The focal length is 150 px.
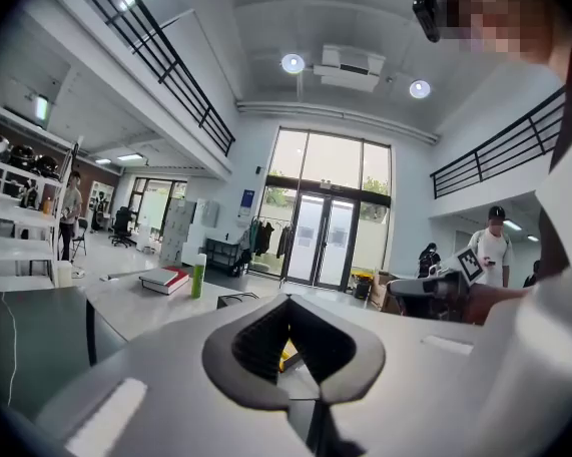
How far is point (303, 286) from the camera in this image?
11.397 ft

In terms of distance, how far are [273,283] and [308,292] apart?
778 millimetres

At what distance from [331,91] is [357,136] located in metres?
1.551

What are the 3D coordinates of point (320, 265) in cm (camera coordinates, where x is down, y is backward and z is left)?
(89.8, -358.4, -82.7)

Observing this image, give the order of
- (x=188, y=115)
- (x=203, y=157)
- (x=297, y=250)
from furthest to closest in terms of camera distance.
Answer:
(x=297, y=250), (x=203, y=157), (x=188, y=115)

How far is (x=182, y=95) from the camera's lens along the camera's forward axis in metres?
1.891

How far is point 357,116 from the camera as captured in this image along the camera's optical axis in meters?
3.305

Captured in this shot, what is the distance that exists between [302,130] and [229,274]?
4329mm

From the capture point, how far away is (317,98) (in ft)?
11.070

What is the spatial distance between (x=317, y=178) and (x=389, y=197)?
1.997 m

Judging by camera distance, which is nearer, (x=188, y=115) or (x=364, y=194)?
(x=188, y=115)

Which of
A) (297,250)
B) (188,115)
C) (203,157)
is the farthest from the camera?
(297,250)

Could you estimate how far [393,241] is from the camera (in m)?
3.213

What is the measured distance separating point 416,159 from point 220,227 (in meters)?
5.565

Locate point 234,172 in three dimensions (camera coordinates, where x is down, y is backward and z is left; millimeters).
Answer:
(-1458, -3694, 1351)

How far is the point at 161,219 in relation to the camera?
3.772 m

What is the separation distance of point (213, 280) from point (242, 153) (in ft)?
10.558

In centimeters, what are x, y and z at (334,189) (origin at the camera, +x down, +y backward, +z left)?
(-97.8, -364.7, -122.6)

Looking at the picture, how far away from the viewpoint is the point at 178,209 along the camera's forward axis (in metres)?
3.392

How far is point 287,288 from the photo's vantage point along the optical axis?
10.471ft

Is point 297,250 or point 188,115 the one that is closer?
point 188,115

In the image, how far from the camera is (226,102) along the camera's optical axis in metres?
3.087
